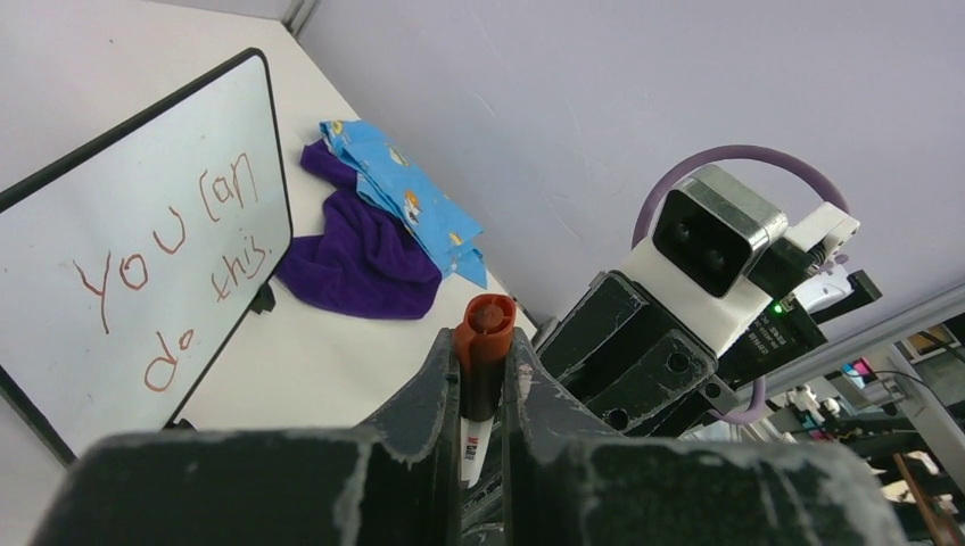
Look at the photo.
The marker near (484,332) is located 3.4 centimetres from the end effector's fingertips.
